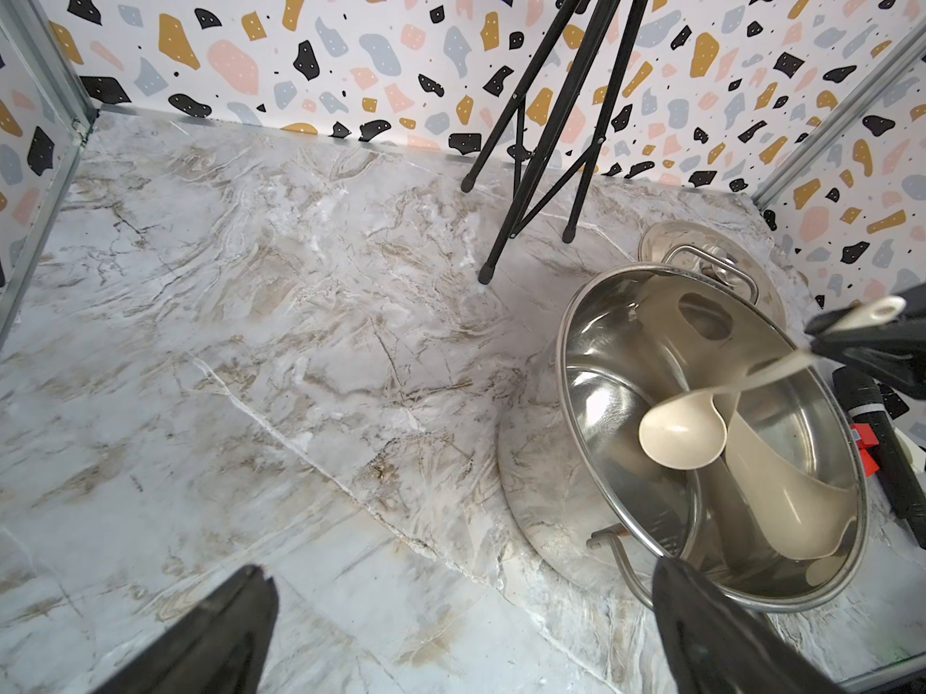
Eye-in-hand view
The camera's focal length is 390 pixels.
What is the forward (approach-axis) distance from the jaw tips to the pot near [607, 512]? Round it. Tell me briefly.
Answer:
11 cm.
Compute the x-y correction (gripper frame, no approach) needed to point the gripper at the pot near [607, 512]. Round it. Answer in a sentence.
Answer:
The gripper should go 9 cm to the right and 10 cm down.
